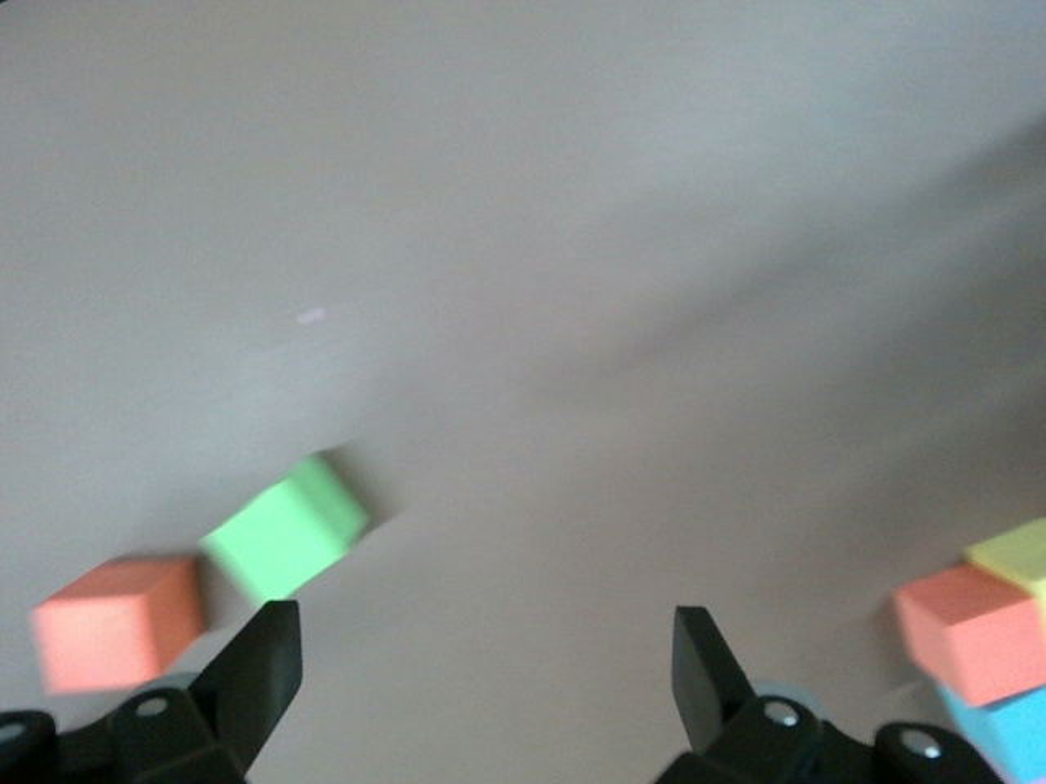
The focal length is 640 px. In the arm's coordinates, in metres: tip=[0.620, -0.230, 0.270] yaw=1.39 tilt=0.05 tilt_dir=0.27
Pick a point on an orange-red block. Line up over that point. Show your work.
Orange-red block: pixel (121, 621)
Going straight down, the gripper lands at: (504, 436)
Gap right in the picture ≈ -0.241 m
Gap up in the picture ≈ -0.101 m
Picture right, in the arm's axes = (cos(yaw), sin(yaw)) = (cos(1.39), sin(1.39)) = (0.180, 0.984)
Picture up, in the arm's axes = (-sin(yaw), cos(yaw)) = (-0.984, 0.180)
Move = gap right × picture right + gap up × picture up = -0.241 × (0.180, 0.984) + (-0.101) × (-0.984, 0.180) = (0.056, -0.255) m
Target = tip + move = (0.620, -0.230) + (0.056, -0.255) = (0.676, -0.485) m
Length of the move = √(0.056² + (-0.255)²) = 0.261 m
Lined up already (within 0.02 m)? 0.261 ≥ 0.02, so no
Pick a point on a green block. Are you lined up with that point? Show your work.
Green block: pixel (303, 523)
Going straight down, the gripper lands at: (504, 436)
Gap right in the picture ≈ -0.122 m
Gap up in the picture ≈ -0.040 m
Picture right, in the arm's axes = (cos(yaw), sin(yaw)) = (cos(1.39), sin(1.39)) = (0.180, 0.984)
Picture up, in the arm's axes = (-sin(yaw), cos(yaw)) = (-0.984, 0.180)
Move = gap right × picture right + gap up × picture up = -0.122 × (0.180, 0.984) + (-0.040) × (-0.984, 0.180) = (0.017, -0.127) m
Target = tip + move = (0.620, -0.230) + (0.017, -0.127) = (0.637, -0.357) m
Length of the move = √(0.017² + (-0.127)²) = 0.128 m
Lined up (within 0.02 m)? 0.128 ≥ 0.02, so no
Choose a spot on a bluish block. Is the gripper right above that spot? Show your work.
Bluish block: pixel (1007, 727)
Going straight down, the gripper lands at: (504, 436)
Gap right in the picture ≈ 0.326 m
Gap up in the picture ≈ -0.194 m
Picture right, in the arm's axes = (cos(yaw), sin(yaw)) = (cos(1.39), sin(1.39)) = (0.180, 0.984)
Picture up, in the arm's axes = (-sin(yaw), cos(yaw)) = (-0.984, 0.180)
Move = gap right × picture right + gap up × picture up = 0.326 × (0.180, 0.984) + (-0.194) × (-0.984, 0.180) = (0.250, 0.286) m
Target = tip + move = (0.620, -0.230) + (0.250, 0.286) = (0.870, 0.056) m
Length of the move = √(0.250² + 0.286²) = 0.380 m
Lined up (within 0.02 m)? 0.380 ≥ 0.02, so no
